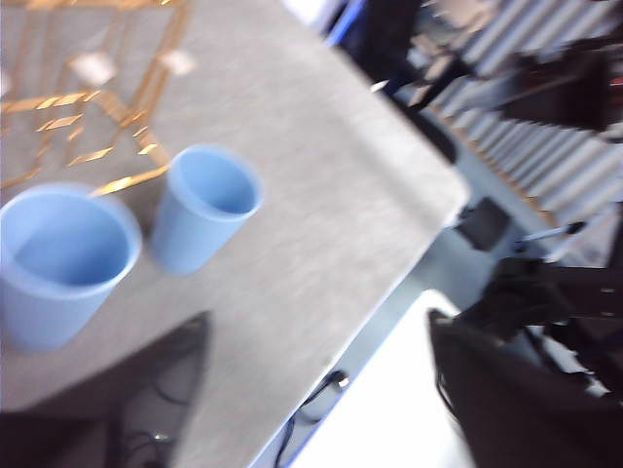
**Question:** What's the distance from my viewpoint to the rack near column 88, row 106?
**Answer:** 50.4 cm

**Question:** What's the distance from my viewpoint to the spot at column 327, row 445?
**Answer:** 41.8 cm

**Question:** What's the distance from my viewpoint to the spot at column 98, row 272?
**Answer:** 34.1 cm

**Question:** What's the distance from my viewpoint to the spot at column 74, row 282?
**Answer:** 36.0 cm

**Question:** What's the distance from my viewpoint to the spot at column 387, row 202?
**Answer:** 73.2 cm

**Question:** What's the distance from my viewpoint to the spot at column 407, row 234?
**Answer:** 70.5 cm

